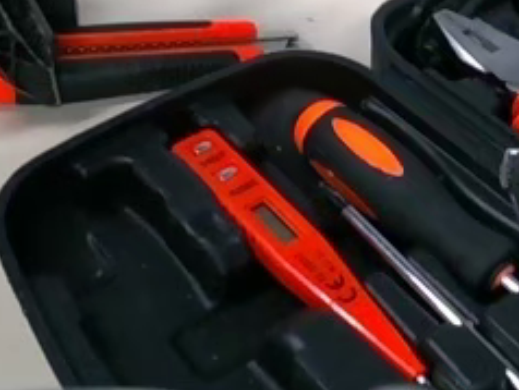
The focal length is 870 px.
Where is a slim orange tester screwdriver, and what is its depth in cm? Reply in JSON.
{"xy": [295, 251], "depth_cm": 24.4}
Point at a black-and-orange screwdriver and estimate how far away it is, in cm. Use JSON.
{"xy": [404, 195], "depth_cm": 25.6}
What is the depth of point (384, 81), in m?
0.290
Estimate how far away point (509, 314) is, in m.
0.227
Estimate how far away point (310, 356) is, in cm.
21.9
